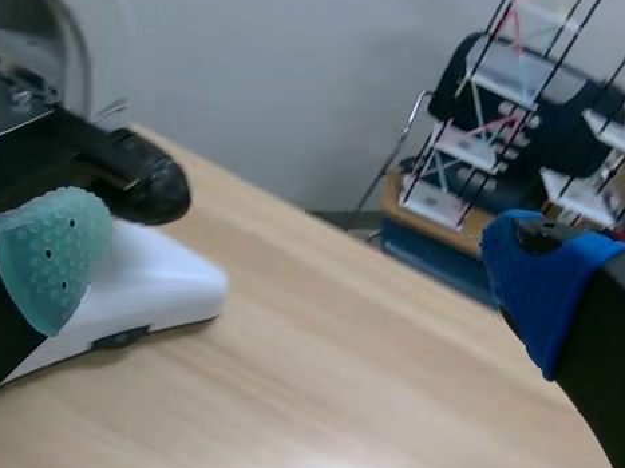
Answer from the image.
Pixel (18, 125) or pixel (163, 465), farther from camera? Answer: pixel (163, 465)
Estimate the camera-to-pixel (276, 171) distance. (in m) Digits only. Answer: 1.615
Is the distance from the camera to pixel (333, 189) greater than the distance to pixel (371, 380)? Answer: yes
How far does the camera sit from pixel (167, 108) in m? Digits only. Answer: 1.346
